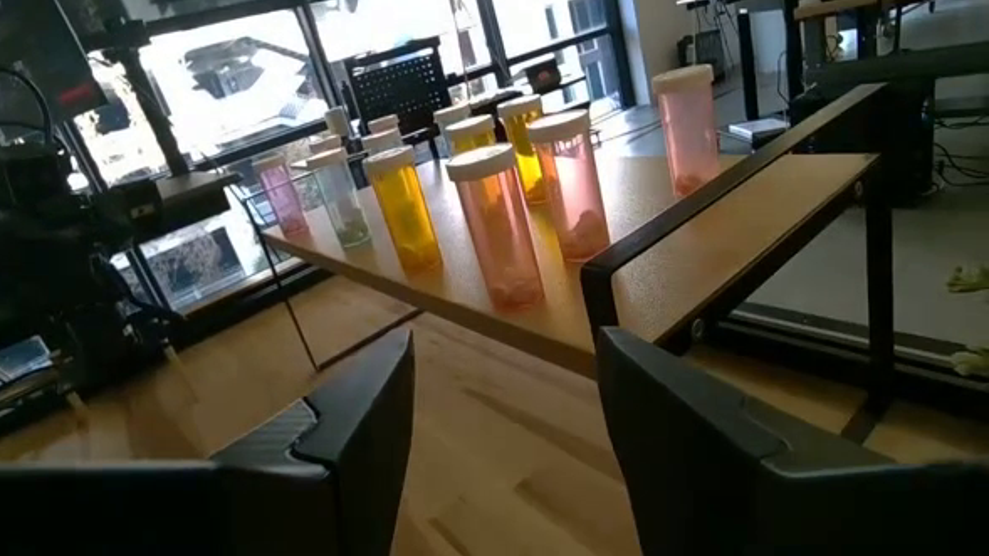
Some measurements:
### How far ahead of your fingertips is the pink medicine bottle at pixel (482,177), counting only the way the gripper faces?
9.8 centimeters from the fingertips.

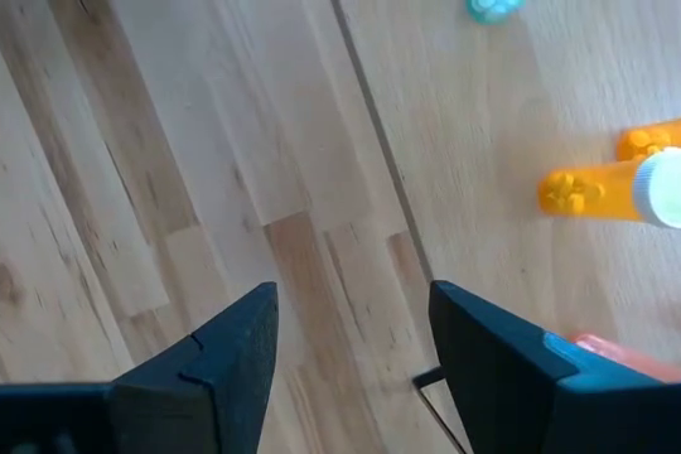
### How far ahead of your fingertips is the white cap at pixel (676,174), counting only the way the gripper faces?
3.5 centimeters from the fingertips.

